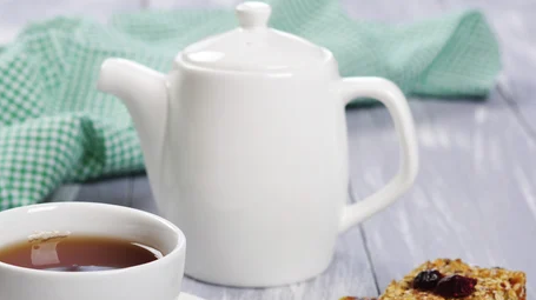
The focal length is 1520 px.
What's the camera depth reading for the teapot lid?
74.5 centimeters.
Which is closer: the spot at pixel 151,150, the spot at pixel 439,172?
The spot at pixel 151,150.
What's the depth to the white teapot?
74.3 centimeters.
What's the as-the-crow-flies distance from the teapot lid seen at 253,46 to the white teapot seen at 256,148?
5.0 centimeters.
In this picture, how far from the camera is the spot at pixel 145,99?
77.6 centimeters.
